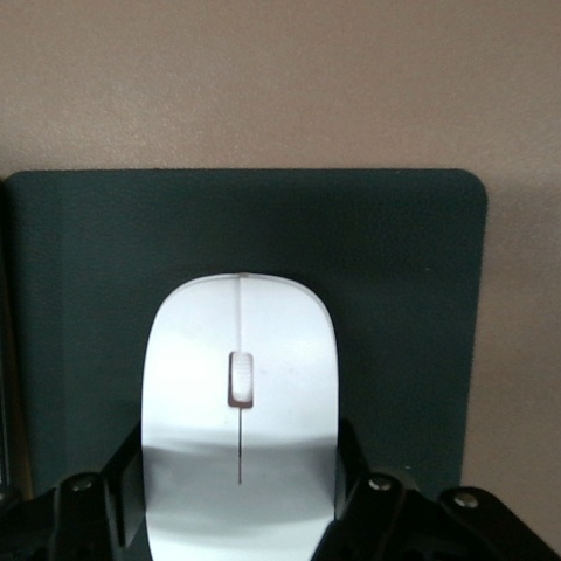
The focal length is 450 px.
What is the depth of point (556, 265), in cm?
15.2
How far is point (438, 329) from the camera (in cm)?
15.7
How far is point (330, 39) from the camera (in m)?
0.140
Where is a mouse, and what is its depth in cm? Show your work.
Position in the image: (241, 380)
Edges: (142, 417), (338, 417)
Apparent size = 338 - 142 = 196 px
True size ~ 5.6 cm
Depth = focal length * true size / apparent size = 450 * 5.6 / 196 = 12.9 cm
